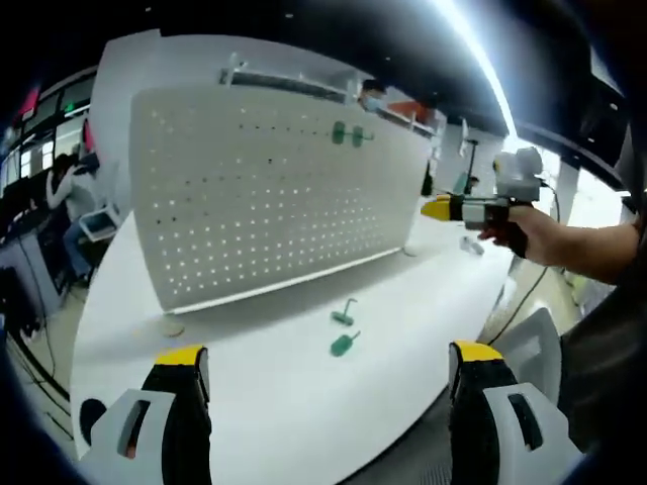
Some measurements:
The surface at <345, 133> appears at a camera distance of 367 millimeters.
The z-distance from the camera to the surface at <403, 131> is 460 millimeters.
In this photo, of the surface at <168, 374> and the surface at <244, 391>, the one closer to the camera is the surface at <168, 374>.
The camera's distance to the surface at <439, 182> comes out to 4809 millimeters.
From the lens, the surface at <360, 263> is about 583 millimeters away.
